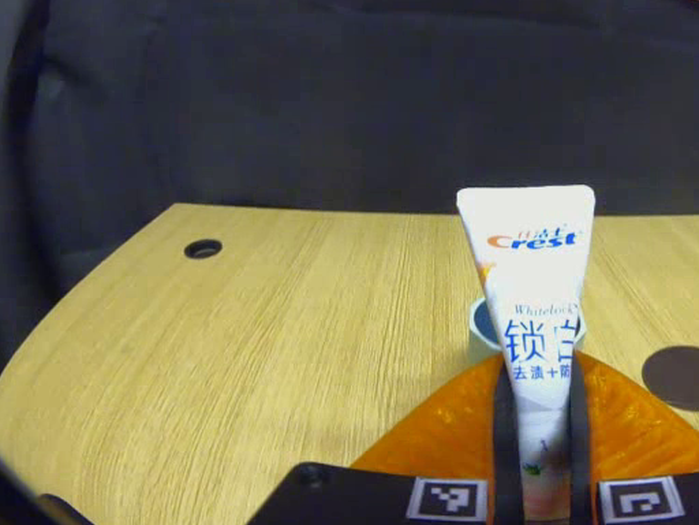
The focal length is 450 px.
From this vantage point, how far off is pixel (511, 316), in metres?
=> 0.126 metres from the camera.
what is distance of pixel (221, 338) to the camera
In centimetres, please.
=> The camera is 44.4 centimetres from pixel (221, 338).
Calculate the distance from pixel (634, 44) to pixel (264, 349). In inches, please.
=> About 23.6 inches.
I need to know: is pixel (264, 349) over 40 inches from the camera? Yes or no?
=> No
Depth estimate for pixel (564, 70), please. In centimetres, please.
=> It's roughly 44.7 centimetres from the lens.
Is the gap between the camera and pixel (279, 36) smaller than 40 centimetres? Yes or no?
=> No
